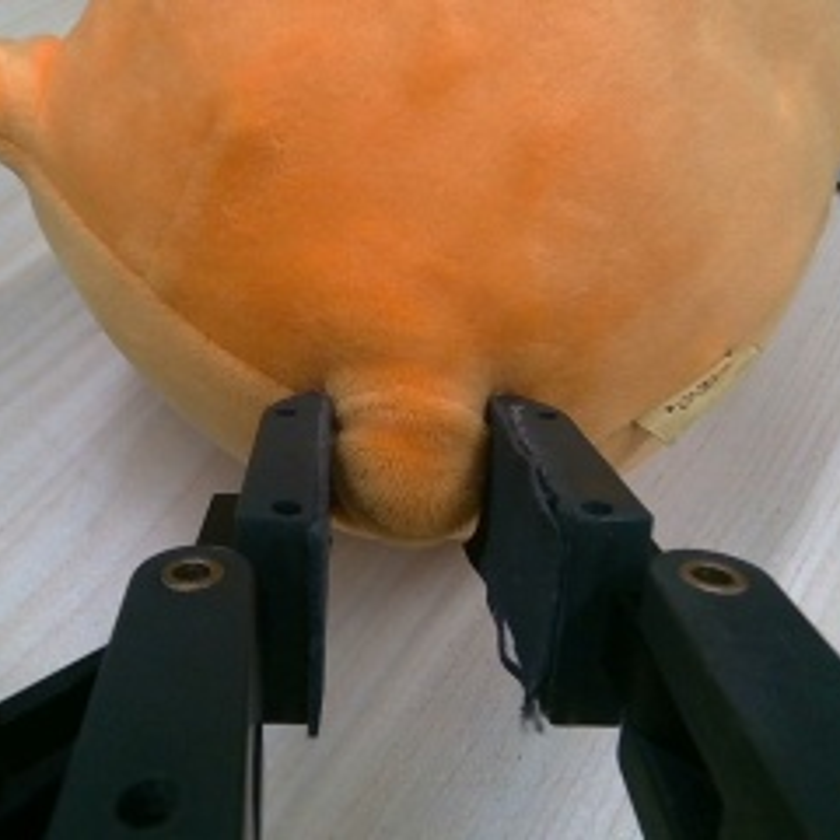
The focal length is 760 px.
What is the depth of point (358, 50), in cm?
8.8
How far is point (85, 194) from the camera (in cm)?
10.5
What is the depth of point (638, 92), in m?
0.11
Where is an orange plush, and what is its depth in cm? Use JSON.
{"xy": [411, 204], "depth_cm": 9.0}
